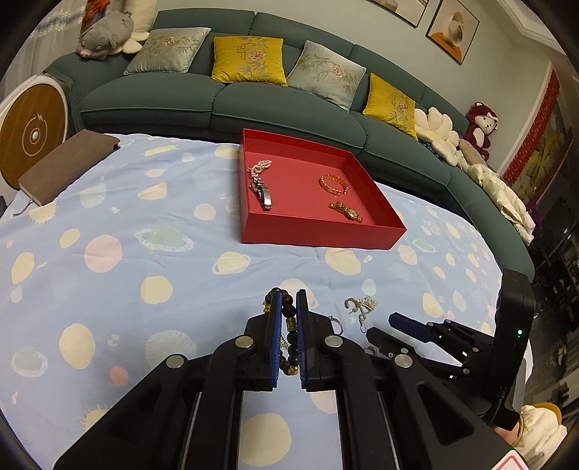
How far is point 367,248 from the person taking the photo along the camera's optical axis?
12.91 inches

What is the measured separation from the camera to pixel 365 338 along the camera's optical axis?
22.7cm

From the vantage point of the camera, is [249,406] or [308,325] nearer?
[308,325]

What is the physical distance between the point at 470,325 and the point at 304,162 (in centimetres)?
46.8

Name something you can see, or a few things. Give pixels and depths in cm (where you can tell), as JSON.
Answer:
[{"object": "green sofa", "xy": [217, 105], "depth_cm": 75.4}, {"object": "brown notebook", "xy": [69, 163]}, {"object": "red box", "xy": [318, 235], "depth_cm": 28.1}]

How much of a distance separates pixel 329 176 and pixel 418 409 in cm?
43.6

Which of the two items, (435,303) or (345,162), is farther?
(345,162)

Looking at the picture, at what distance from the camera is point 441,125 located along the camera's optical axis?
4.264ft

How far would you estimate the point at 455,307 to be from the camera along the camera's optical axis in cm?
30.8

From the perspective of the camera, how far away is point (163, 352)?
154mm

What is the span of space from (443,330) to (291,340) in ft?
0.57

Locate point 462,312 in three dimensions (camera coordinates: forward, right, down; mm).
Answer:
(306, 314, 127)

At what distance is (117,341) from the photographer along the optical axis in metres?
0.14

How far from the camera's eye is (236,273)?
0.23 metres

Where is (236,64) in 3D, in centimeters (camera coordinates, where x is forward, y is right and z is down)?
(87.6, -28.3, -94.1)

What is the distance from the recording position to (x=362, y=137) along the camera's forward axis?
0.94m

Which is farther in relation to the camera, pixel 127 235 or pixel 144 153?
pixel 144 153

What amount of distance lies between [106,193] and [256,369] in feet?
1.06
